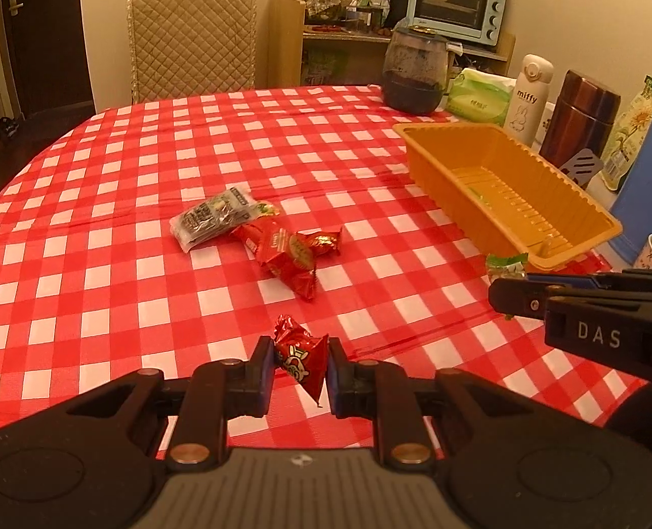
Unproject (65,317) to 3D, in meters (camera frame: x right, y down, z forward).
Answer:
(-0.232, 0.049, 0.277)

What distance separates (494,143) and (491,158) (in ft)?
0.082

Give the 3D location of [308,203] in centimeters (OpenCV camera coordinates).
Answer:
(-2.0, -7.0, 42.9)

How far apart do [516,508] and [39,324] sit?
0.362 meters

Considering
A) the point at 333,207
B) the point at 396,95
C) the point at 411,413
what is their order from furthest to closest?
1. the point at 396,95
2. the point at 333,207
3. the point at 411,413

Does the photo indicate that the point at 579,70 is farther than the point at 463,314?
Yes

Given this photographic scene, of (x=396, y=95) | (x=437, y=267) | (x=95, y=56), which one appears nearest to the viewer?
(x=437, y=267)

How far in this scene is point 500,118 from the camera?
2.225 ft

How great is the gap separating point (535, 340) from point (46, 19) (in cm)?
331.1

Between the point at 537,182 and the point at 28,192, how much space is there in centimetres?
72.1

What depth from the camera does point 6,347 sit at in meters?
0.241

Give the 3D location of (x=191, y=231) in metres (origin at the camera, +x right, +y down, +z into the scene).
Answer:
(-0.129, -0.031, 0.347)

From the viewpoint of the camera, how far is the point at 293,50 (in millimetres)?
1060

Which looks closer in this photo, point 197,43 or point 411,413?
point 411,413

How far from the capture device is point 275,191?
1.434 feet

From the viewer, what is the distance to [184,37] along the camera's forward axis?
99.7 cm

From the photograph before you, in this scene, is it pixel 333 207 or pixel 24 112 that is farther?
pixel 24 112

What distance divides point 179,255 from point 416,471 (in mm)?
334

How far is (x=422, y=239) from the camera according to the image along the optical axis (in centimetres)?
40.5

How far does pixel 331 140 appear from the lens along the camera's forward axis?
1.815 ft

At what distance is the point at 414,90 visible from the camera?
63.7 centimetres

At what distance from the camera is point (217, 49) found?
42.05 inches

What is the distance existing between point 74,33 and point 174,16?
1.953m
